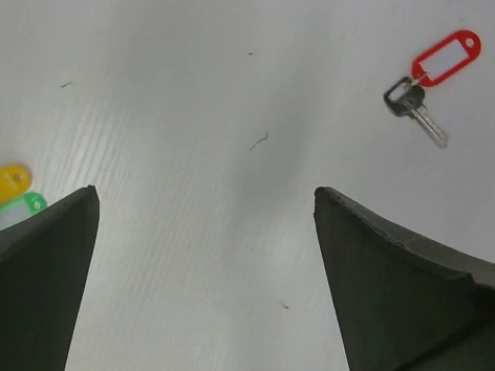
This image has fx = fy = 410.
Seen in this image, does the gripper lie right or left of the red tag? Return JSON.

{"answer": "left"}

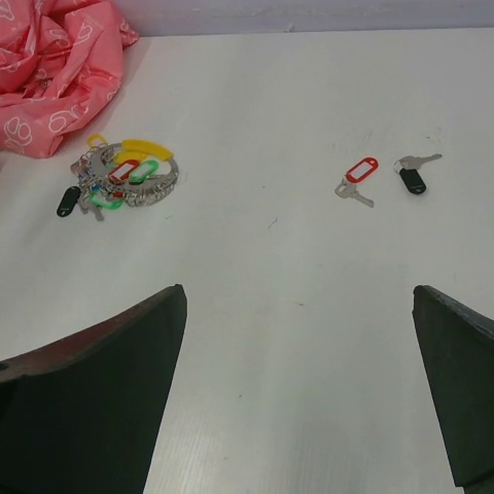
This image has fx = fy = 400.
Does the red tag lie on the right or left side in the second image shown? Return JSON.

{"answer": "right"}

